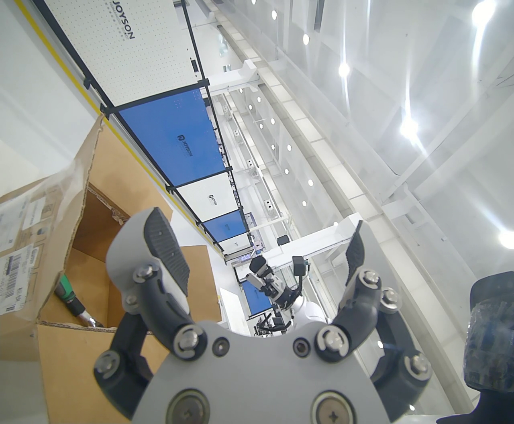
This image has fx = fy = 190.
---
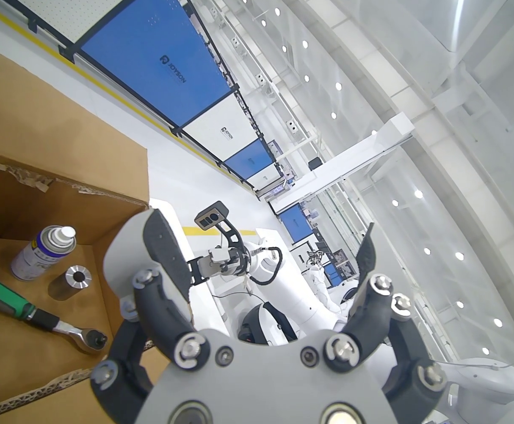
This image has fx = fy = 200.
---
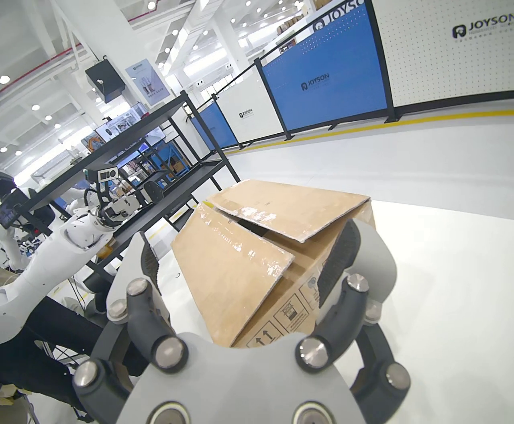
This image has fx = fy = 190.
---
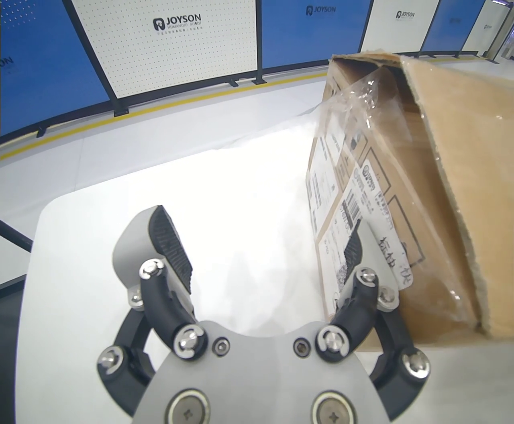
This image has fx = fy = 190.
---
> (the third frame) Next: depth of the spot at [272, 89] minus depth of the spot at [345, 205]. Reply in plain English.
The spot at [272, 89] is 2.48 m farther back.
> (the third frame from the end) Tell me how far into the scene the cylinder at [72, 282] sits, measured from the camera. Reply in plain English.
Close to 0.30 m.
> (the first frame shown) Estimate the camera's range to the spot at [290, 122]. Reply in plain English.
I'd estimate 7.34 m.
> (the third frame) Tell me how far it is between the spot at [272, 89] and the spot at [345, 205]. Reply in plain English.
It's about 3.06 m.
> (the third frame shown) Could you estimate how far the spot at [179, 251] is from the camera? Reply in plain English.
I'd say 0.36 m.
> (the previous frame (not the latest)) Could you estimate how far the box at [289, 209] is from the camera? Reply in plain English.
0.27 m or so.
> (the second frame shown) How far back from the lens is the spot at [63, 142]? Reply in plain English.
Roughly 0.26 m from the viewpoint.
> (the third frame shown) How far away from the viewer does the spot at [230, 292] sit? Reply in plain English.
It's about 0.22 m away.
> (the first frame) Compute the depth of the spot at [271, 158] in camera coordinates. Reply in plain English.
It's roughly 8.39 m from the lens.
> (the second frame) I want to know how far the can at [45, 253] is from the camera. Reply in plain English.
Maybe 0.26 m.
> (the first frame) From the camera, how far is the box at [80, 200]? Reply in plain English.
It's roughly 0.16 m from the lens.
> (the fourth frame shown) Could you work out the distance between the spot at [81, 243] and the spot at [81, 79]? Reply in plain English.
Estimated: 2.17 m.
